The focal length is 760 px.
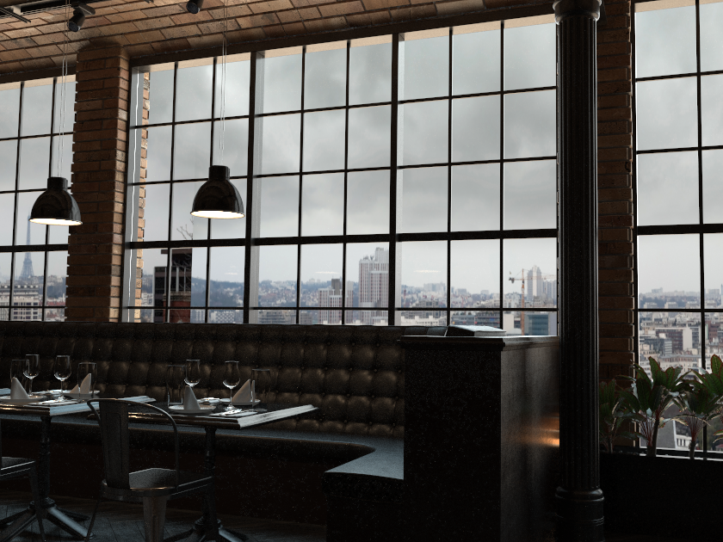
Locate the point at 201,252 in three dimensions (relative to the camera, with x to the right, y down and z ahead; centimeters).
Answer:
(-133, -15, 639)

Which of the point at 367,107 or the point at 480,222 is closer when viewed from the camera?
the point at 480,222

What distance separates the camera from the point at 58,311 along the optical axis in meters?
6.90

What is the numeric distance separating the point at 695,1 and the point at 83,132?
16.4 feet

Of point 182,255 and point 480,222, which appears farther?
point 182,255

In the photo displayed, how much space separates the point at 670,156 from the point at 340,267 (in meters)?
2.50

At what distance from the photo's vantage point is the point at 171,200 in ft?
21.4

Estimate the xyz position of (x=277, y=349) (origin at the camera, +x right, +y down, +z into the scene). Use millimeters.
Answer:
(-591, 555, 5400)

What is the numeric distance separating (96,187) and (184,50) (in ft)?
4.55

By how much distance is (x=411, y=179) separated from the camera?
5751 mm

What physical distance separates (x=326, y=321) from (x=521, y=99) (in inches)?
86.9

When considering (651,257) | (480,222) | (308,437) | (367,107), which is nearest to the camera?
(308,437)

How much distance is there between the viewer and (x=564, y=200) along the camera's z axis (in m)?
4.03

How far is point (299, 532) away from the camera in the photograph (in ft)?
14.5

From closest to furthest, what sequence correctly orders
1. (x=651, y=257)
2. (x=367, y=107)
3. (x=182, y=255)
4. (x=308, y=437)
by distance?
(x=308, y=437), (x=651, y=257), (x=367, y=107), (x=182, y=255)

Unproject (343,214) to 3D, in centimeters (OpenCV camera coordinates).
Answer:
(-14, -44, 592)

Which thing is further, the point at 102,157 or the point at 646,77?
the point at 102,157

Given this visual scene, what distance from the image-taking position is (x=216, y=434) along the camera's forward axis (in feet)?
16.1

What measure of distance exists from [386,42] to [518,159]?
1427mm

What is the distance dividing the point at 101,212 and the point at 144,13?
66.1 inches

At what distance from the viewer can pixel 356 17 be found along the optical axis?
5.86 meters

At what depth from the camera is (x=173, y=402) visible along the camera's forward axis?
4.19m

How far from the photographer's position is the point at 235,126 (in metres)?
6.37
